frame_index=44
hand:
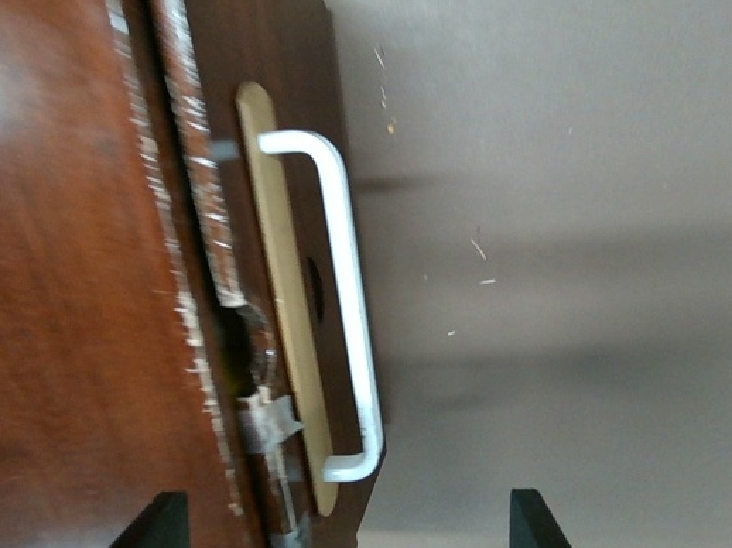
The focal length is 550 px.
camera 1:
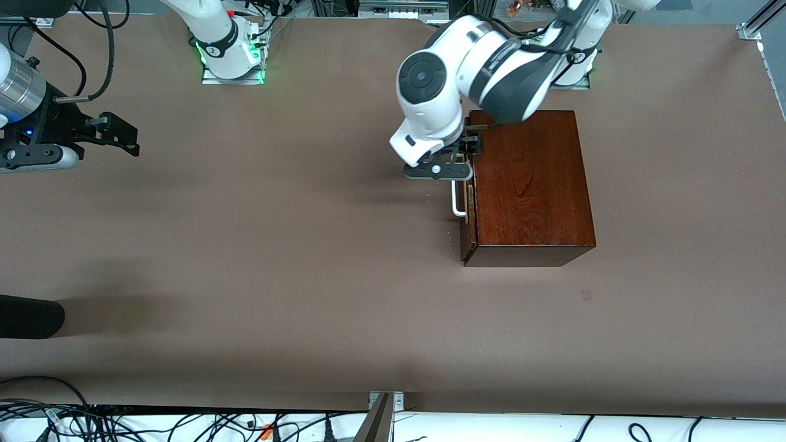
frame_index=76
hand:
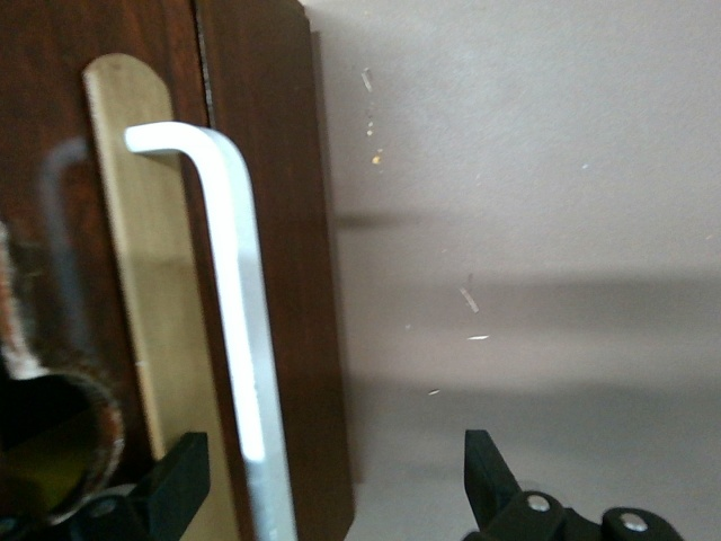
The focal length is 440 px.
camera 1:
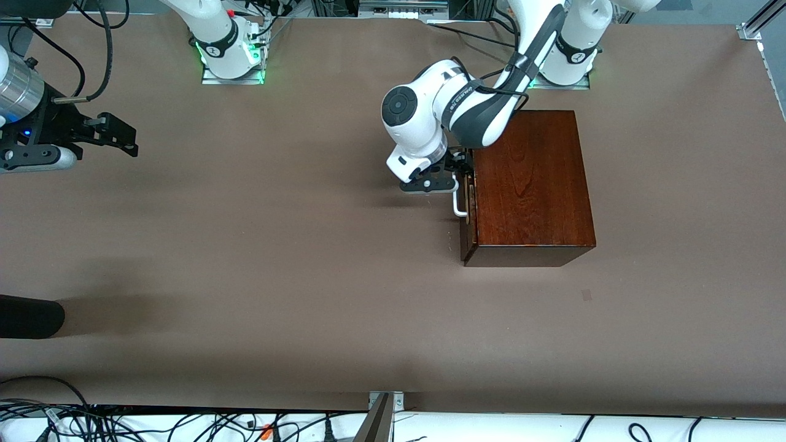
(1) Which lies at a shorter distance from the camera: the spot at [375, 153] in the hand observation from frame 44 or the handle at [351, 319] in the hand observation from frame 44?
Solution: the handle at [351, 319] in the hand observation from frame 44
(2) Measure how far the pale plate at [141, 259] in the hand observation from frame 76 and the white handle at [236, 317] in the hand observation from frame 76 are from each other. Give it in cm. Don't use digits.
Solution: three centimetres
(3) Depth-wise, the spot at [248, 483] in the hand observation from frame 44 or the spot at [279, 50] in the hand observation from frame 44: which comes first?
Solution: the spot at [248, 483] in the hand observation from frame 44
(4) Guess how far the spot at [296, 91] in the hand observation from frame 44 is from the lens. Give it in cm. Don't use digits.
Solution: twenty-eight centimetres
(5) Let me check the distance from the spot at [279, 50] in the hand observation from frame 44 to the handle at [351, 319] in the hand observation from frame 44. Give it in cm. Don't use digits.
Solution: thirteen centimetres
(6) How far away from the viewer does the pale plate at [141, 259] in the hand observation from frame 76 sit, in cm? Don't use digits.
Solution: twelve centimetres
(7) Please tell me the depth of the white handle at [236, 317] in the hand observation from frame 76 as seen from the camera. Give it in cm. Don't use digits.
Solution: twelve centimetres
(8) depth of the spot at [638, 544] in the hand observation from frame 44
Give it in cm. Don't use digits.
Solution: forty-one centimetres
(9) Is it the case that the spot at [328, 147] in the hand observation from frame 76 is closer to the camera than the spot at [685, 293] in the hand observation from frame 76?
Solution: no
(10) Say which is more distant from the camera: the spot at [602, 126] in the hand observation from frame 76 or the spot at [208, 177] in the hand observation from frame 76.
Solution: the spot at [602, 126] in the hand observation from frame 76
